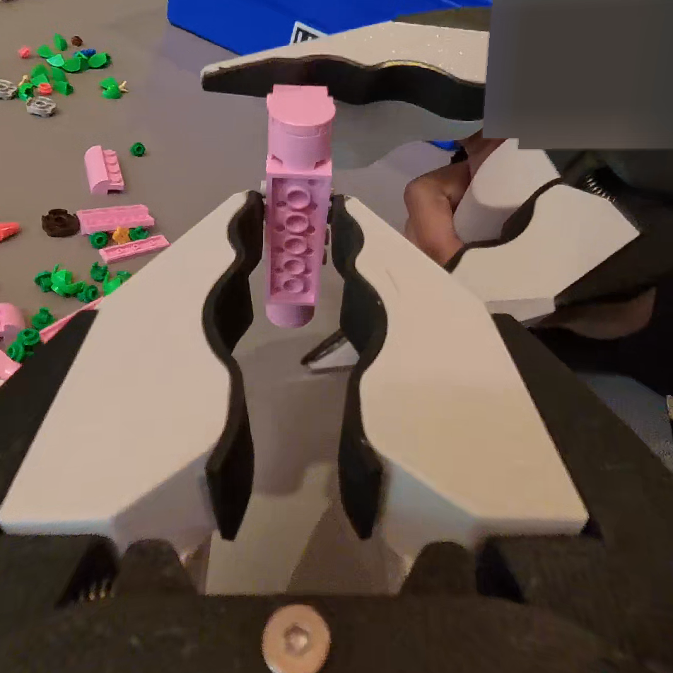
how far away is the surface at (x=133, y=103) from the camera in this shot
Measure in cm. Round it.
34cm
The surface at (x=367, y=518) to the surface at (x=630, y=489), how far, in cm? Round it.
3cm
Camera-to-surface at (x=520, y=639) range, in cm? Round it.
6cm
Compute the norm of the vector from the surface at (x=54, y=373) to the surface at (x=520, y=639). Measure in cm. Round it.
7cm
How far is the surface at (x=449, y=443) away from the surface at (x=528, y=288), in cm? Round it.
8cm
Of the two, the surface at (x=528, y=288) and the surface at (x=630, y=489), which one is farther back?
The surface at (x=528, y=288)
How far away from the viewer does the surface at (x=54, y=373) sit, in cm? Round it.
8cm
